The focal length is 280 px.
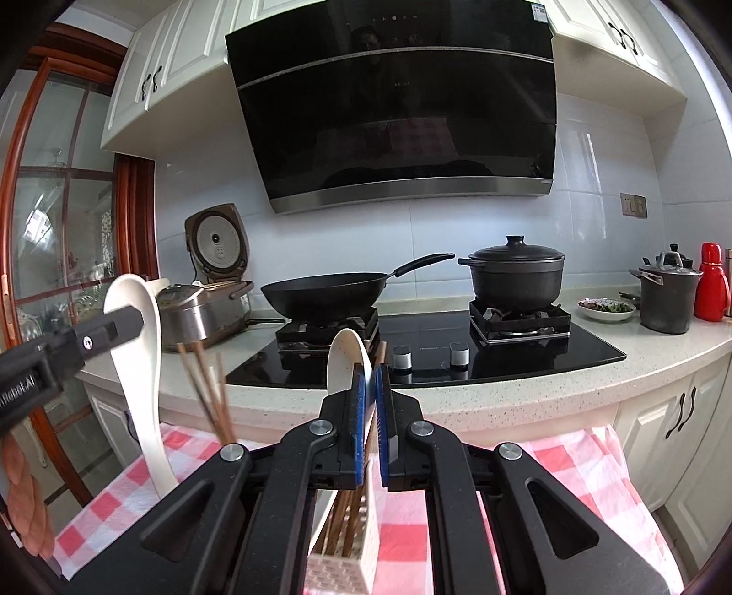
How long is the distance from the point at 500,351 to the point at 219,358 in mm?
638

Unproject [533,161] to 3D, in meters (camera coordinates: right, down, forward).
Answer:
(0.496, -0.423, 0.661)

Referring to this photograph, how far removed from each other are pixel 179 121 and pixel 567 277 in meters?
1.578

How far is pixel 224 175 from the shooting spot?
3.122 ft

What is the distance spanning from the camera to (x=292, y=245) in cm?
97.0

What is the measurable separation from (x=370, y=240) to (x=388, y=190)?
0.191 meters

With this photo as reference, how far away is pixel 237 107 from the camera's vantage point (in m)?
0.779

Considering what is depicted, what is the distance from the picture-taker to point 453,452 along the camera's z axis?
6.8 cm

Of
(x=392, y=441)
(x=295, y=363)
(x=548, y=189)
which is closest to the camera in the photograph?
(x=392, y=441)

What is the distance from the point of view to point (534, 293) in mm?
512

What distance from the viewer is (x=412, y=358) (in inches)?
21.27

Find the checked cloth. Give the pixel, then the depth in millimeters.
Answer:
[571, 480], 256 millimeters

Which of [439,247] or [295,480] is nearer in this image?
[295,480]

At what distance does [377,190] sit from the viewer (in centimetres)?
79.6

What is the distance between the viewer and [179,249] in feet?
3.474

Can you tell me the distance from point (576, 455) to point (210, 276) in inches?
46.84

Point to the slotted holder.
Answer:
(341,561)

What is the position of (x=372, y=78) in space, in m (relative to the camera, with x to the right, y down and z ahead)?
(0.012, -0.585, 0.565)
